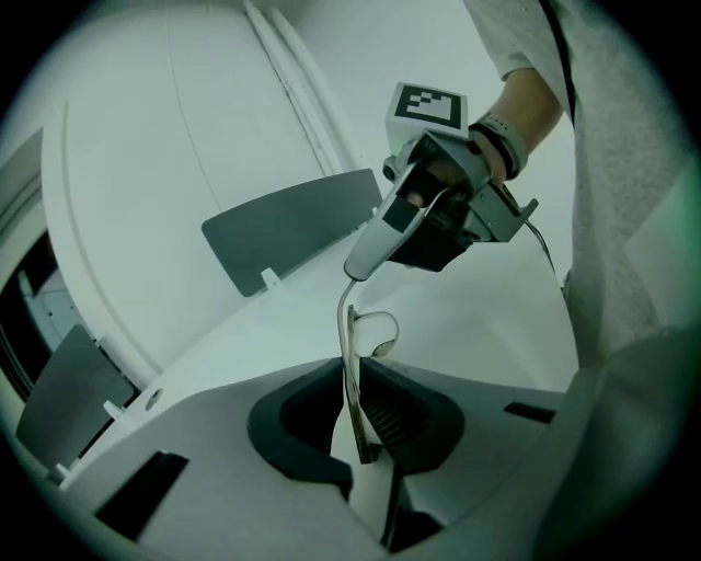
Q: How far back from the lens is the surface at (x=463, y=361) in metres? Just the number.
A: 0.108
Q: The surface at (x=446, y=182) or the surface at (x=392, y=374): which one is farther away from the camera?
A: surface at (x=446, y=182)
Q: Say the depth of the surface at (x=485, y=368). Answer in metres. Just the number.
A: 0.094
Q: I'd like to know the distance between the surface at (x=446, y=182) and the surface at (x=485, y=368). Answer in metres. Just the number.
A: 0.150
Q: How far is the surface at (x=215, y=172) from the surface at (x=443, y=385) in metres? Just the number.
A: 0.742
Q: how far away is the surface at (x=308, y=272) from the camera in this shot
Answer in metres. Just the number.
A: 0.463
Q: Could you estimate how far the surface at (x=443, y=385) is from the camera in metres? Just the number.
A: 0.061
